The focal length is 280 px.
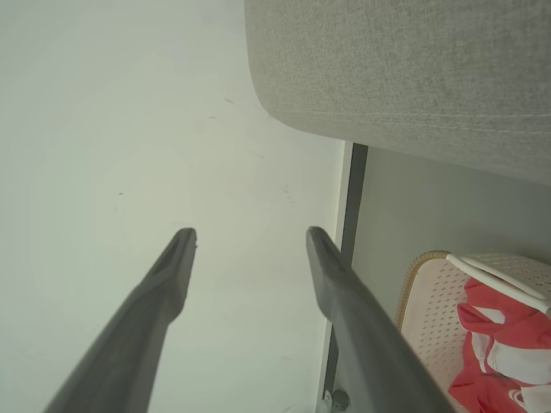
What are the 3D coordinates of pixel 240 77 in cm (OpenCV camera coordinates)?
(-7.2, -25.8, 57.3)

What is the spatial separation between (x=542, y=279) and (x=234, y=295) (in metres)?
0.631

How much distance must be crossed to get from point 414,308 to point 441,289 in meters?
0.049

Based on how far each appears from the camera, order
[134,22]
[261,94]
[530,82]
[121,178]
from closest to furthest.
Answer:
[530,82]
[261,94]
[134,22]
[121,178]

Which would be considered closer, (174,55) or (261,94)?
(261,94)

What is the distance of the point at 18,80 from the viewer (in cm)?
47.5

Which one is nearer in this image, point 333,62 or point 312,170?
point 333,62

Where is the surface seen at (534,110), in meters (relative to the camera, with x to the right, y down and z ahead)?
(0.095, -0.035, 0.105)

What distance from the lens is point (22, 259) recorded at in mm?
575

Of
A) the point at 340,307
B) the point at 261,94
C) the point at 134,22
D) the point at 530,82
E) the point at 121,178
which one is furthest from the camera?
the point at 121,178

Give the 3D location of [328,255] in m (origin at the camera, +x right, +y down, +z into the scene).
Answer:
(0.017, 0.016, 0.091)

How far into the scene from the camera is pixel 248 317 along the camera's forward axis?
0.794m

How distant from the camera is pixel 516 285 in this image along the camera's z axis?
298mm

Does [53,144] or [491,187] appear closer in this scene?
[491,187]

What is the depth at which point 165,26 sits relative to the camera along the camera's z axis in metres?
0.512

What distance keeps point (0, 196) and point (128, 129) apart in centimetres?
29.8

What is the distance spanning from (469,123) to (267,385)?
103.7cm

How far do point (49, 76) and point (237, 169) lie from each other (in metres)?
0.390

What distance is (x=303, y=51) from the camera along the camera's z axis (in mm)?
240

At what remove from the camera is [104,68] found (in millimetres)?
509

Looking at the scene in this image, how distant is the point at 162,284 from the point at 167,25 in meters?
0.582

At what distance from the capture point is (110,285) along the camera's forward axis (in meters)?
0.655

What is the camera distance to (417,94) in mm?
152
